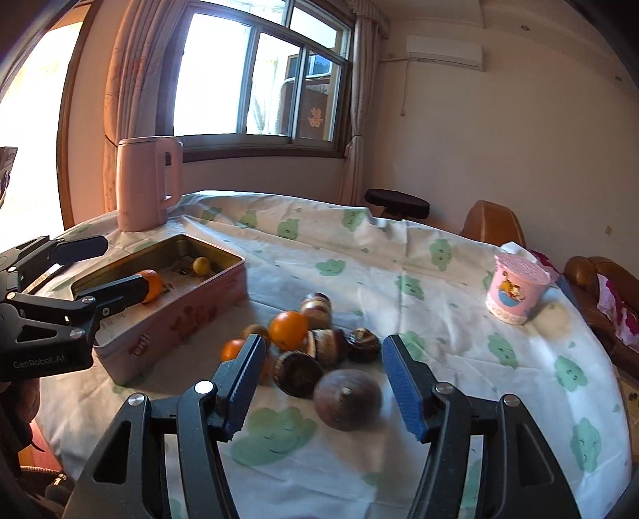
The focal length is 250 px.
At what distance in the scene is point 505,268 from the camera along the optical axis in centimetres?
28.2

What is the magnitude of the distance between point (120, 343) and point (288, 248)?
312mm

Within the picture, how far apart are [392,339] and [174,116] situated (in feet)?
4.659

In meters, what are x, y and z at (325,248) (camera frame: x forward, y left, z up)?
(0.431, -0.006, 0.048)

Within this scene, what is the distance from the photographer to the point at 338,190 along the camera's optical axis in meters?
2.344

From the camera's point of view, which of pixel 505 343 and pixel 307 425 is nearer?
pixel 307 425

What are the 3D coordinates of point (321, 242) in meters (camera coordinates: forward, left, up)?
(0.436, 0.002, 0.059)

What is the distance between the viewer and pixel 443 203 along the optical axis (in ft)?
6.999

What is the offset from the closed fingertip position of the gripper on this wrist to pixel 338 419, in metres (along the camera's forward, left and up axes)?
(0.011, -0.009, -0.058)

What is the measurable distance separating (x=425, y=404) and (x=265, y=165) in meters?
1.718

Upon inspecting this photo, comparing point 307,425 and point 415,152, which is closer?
point 307,425

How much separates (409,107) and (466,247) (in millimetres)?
2324

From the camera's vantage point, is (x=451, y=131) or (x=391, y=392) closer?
(x=391, y=392)

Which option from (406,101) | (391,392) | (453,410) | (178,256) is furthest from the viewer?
(406,101)

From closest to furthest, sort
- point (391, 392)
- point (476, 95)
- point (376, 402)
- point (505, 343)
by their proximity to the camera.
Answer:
point (376, 402), point (391, 392), point (505, 343), point (476, 95)

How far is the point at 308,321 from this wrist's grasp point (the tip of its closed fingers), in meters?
0.106

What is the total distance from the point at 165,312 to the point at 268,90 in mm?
1837

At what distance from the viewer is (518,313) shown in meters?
0.276

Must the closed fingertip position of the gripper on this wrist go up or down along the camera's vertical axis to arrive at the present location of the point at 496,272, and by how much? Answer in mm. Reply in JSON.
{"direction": "up", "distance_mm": 40}

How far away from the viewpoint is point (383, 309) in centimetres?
29.0

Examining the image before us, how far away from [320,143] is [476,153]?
1473 millimetres

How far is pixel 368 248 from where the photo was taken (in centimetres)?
41.7

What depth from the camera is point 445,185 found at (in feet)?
6.739

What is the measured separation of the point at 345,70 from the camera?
5.704ft

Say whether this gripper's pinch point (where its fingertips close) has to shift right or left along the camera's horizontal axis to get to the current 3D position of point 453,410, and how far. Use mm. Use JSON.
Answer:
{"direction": "right", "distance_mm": 40}

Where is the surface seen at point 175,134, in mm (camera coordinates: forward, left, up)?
(1010, 811, 776)

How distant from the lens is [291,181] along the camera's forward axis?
5.864 ft
